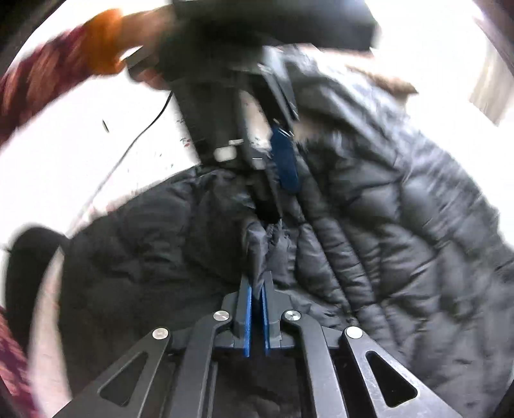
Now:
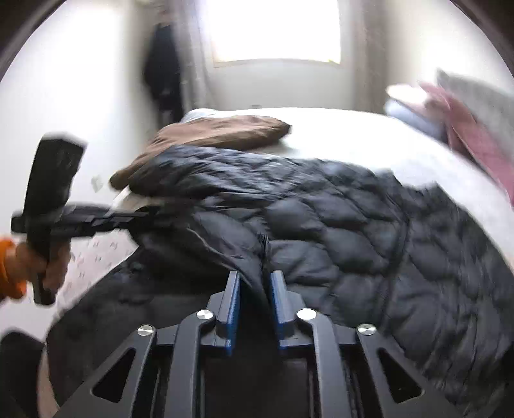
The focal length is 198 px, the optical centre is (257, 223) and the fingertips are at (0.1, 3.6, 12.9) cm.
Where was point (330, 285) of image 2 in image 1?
[425, 318]
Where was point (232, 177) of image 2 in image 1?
[370, 119]
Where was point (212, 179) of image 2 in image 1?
[348, 113]
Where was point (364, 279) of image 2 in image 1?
[448, 321]
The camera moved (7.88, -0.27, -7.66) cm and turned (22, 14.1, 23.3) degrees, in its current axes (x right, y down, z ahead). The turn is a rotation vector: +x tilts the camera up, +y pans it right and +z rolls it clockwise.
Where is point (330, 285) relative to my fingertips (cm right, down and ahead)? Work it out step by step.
Match in image 1: (425, 318)
Lens distortion: too large to triangulate
Depth ≈ 19.6 cm
Right of the camera ≈ 7.9 cm
Down from the camera ≈ 6.6 cm
Offset = (right, down, depth) − fingertips = (7.9, 6.6, 19.6) − (0.1, 3.6, 12.9) = (7.8, 3.0, 6.7) cm
Would closing now pinch that exact spot? no
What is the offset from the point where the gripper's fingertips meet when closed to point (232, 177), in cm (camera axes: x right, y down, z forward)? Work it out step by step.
Match in image 1: (370, 119)
Lens distortion: too large to triangulate
Depth ≈ 31.4 cm
Right of the camera ≈ -4.0 cm
Down from the camera ≈ -7.5 cm
Offset = (right, down, depth) − fingertips = (-4.0, -7.5, 31.4) − (0.1, 3.6, 12.9) = (-4.1, -11.1, 18.5) cm
Would closing now pinch that exact spot? no
